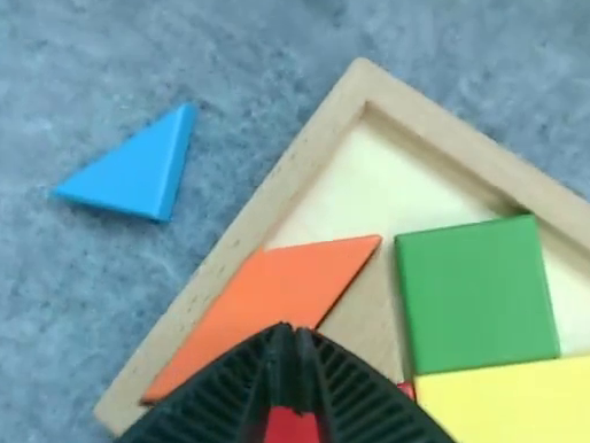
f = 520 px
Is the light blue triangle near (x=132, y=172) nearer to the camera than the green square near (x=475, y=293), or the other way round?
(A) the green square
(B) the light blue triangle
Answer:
(A) the green square
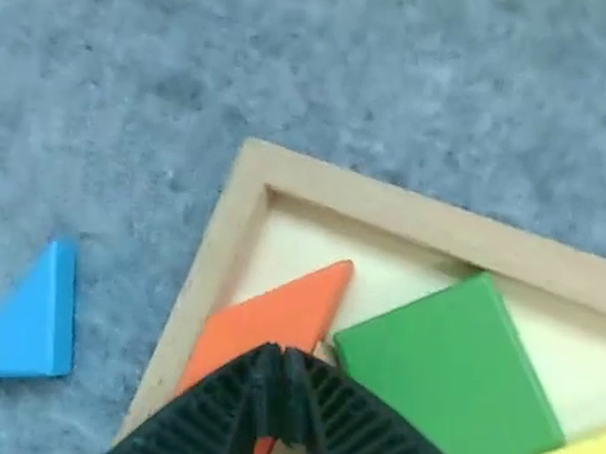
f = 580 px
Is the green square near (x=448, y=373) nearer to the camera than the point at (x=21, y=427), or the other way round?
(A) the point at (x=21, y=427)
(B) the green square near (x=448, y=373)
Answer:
(B) the green square near (x=448, y=373)
